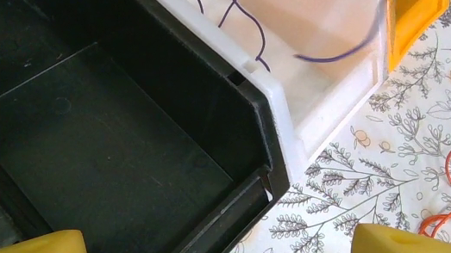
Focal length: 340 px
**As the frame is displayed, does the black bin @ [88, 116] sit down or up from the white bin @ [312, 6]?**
down

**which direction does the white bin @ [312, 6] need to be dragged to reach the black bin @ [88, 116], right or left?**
left

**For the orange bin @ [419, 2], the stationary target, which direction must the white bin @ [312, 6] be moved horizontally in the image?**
right

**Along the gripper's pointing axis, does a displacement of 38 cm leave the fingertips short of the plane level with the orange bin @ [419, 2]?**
No.

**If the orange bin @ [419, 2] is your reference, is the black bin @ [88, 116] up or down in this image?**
down

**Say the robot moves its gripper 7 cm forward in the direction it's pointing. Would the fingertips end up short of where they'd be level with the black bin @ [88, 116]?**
Yes.

